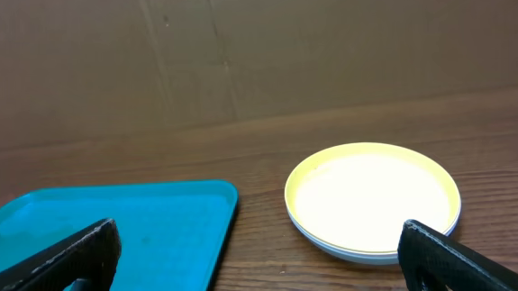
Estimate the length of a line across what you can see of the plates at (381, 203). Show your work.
Real span ≈ 17.9 cm
Opposite edges: (286, 203), (460, 203)
Span in pixels = 460 - 286 = 174 px
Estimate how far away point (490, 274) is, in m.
0.06
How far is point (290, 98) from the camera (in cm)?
61.4
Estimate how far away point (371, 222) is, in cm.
31.8
